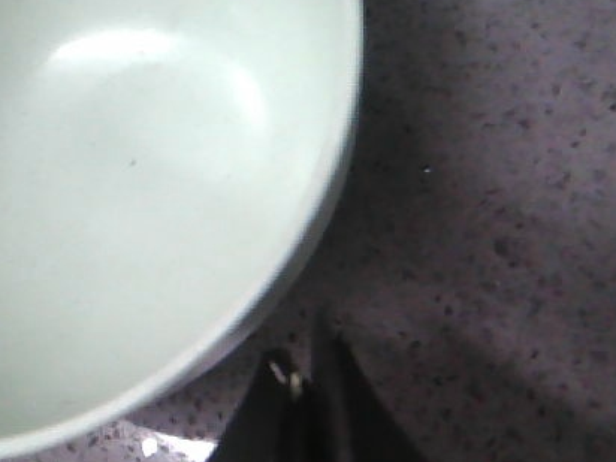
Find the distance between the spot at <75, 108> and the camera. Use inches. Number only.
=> 7.2
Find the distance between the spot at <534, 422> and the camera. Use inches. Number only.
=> 5.5
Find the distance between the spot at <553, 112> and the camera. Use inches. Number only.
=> 6.0
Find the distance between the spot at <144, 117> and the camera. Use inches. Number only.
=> 7.0
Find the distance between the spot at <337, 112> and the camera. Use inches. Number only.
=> 4.2
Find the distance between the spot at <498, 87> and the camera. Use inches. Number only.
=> 6.2
